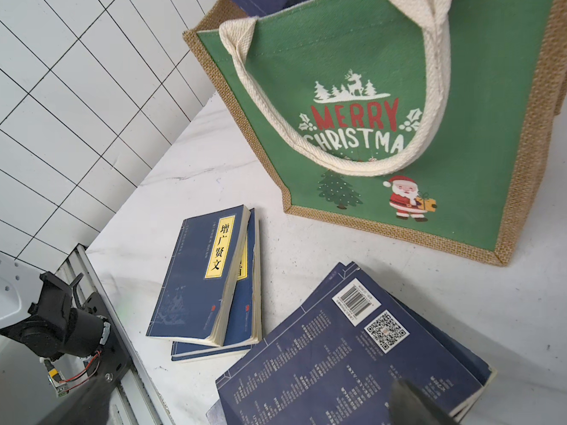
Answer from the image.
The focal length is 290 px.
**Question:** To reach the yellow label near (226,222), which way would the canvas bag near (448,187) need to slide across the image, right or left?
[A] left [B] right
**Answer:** [A] left

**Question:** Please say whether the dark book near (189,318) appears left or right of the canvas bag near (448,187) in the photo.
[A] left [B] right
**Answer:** [A] left

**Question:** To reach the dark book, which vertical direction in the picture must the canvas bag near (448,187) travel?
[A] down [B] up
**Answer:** [A] down

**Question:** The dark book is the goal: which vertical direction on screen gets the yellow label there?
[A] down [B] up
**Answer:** [A] down

